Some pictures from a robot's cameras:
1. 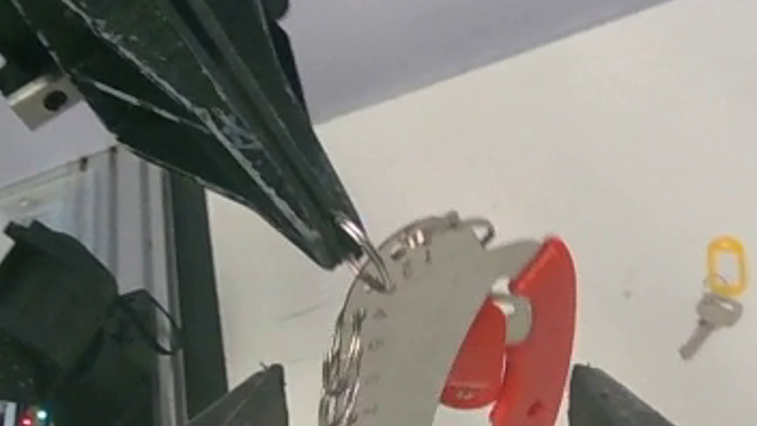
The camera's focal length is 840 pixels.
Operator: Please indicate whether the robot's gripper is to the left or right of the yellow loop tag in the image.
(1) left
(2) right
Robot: 1
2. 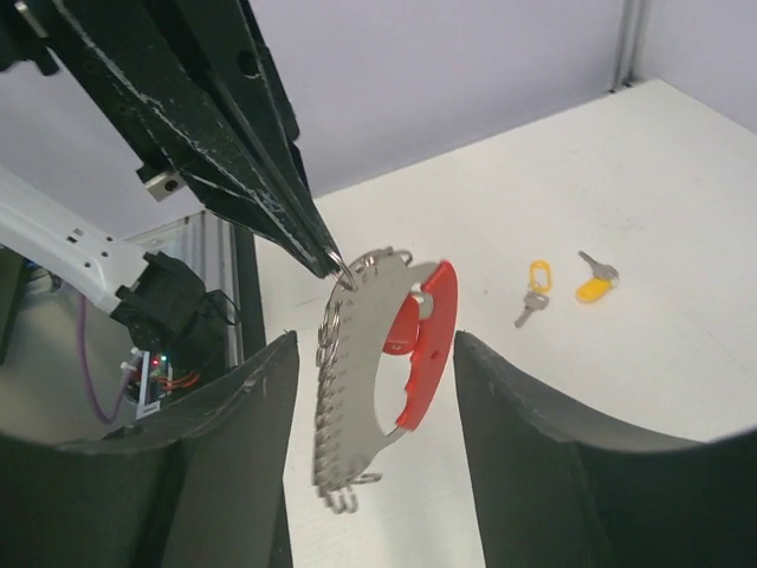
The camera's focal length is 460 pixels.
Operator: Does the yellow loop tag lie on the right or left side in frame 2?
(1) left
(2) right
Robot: 2
